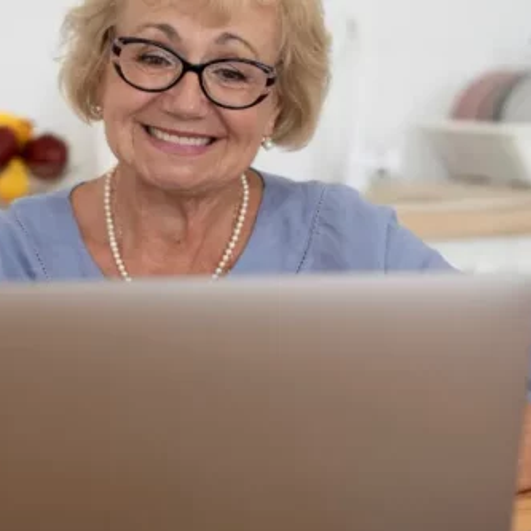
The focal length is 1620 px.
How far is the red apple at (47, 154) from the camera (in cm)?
250.2
